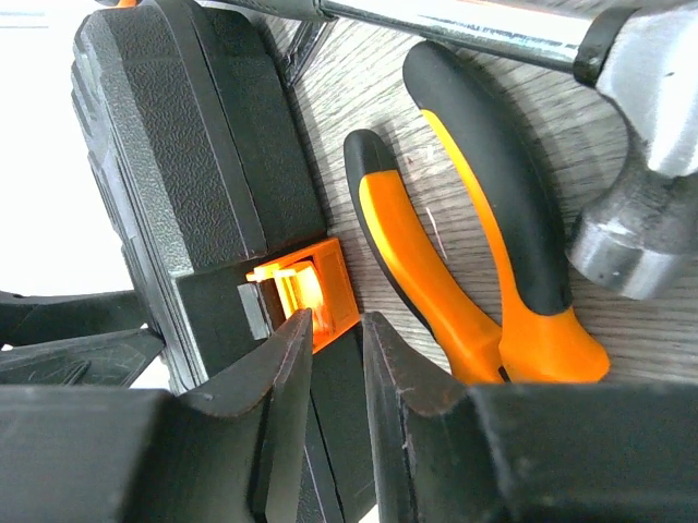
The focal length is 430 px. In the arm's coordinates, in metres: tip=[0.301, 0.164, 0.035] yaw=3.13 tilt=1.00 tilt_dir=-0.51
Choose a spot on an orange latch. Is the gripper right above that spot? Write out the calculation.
Orange latch: pixel (311, 288)
Going straight down, the gripper lands at: (392, 295)
Gap right in the image ≈ -0.013 m
Gap up in the image ≈ 0.007 m
Image right, in the arm's axes = (cos(yaw), sin(yaw)) = (cos(3.13), sin(3.13)) = (-1.000, 0.012)
Image up, in the arm's axes = (-sin(yaw), cos(yaw)) = (-0.012, -1.000)
Move = gap right * image right + gap up * image up = -0.013 * (-1.000, 0.012) + 0.007 * (-0.012, -1.000) = (0.013, -0.007) m
New position = tip + move = (0.301, 0.164) + (0.013, -0.007) = (0.314, 0.157) m
Distance to move = sqrt(0.013^2 + (-0.007)^2) = 0.015 m
Lined up (within 0.02 m)? 0.015 < 0.02, so yes
